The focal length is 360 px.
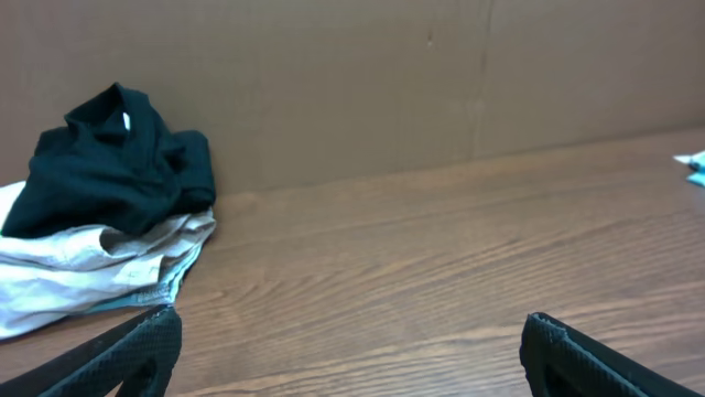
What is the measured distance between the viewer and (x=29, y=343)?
1.177ft

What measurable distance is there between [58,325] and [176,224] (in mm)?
155

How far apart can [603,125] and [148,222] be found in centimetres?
81.9

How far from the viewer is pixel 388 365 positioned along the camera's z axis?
1.027ft

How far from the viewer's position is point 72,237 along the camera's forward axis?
35.2 centimetres

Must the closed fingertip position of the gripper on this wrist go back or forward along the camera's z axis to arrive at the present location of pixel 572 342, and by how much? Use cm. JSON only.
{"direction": "back", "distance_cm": 2.0}

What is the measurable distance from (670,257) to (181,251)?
1.901 ft

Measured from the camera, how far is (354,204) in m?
0.57

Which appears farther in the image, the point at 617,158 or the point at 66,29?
the point at 617,158

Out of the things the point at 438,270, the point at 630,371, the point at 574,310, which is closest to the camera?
the point at 630,371

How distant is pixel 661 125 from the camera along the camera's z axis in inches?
29.64

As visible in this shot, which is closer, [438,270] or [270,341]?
[270,341]

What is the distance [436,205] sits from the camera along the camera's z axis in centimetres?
55.0

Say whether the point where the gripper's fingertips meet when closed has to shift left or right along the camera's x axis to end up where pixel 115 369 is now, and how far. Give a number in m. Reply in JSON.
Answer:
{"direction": "left", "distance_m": 0.046}

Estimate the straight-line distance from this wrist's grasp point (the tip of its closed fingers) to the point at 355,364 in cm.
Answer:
24.8

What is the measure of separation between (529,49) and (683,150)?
37.0cm

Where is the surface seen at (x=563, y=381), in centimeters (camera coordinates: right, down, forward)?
(4.7, 4.1, 7.9)

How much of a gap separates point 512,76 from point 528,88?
43 millimetres

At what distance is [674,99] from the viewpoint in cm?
72.7

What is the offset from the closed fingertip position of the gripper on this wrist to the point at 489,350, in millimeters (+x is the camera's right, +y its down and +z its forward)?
(124, 102, 225)

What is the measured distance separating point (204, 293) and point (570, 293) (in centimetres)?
39.9

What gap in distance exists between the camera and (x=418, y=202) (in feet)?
1.84

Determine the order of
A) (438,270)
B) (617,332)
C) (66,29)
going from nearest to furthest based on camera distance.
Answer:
(617,332) < (438,270) < (66,29)

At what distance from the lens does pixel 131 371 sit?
76 millimetres

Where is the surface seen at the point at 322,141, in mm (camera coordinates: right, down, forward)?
(-53, -98, 609)

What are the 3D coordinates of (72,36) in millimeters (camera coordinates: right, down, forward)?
(-368, -213, 464)

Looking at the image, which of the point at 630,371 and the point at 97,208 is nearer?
the point at 630,371
